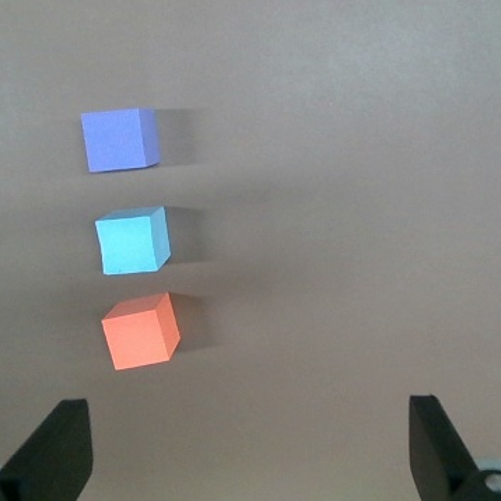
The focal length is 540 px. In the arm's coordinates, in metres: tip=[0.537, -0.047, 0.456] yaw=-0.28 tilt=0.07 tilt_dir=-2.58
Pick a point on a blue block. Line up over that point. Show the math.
Blue block: at (119, 136)
Spot straight below the gripper: (290, 194)
Gap right in the image ≈ -0.172 m
Gap up in the image ≈ 0.069 m
Image right, in the arm's axes = (cos(yaw), sin(yaw)) = (cos(-0.28), sin(-0.28)) = (0.961, -0.276)
Image up, in the arm's axes = (-sin(yaw), cos(yaw)) = (0.276, 0.961)
Move = gap right * image right + gap up * image up = -0.172 * (0.961, -0.276) + 0.069 * (0.276, 0.961) = (-0.146, 0.114) m
Goal = tip + move = (0.537, -0.047) + (-0.146, 0.114) = (0.391, 0.067) m
Length of the move = sqrt((-0.146)^2 + 0.114^2) = 0.185 m
Lined up before moving (within 0.02 m)? 0.185 >= 0.02, so no
